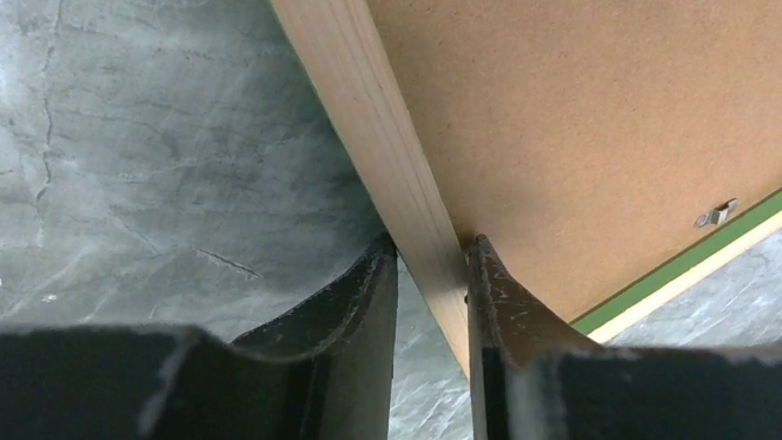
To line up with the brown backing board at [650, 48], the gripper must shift right.
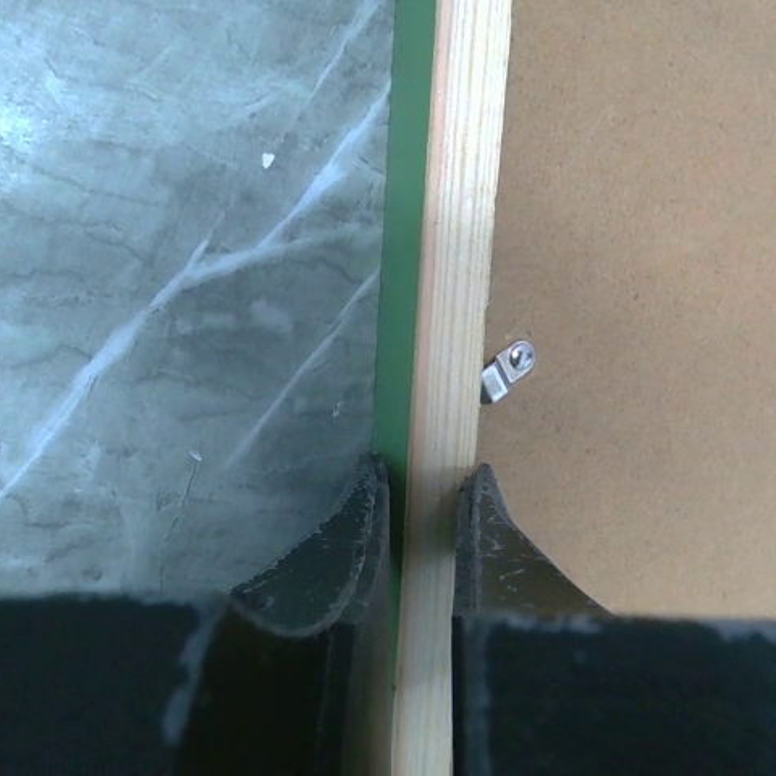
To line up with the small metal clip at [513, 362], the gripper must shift right.
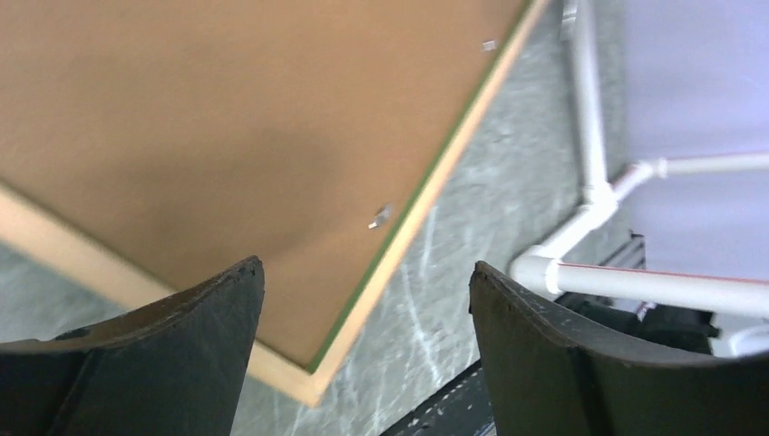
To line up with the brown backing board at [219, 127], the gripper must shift left.
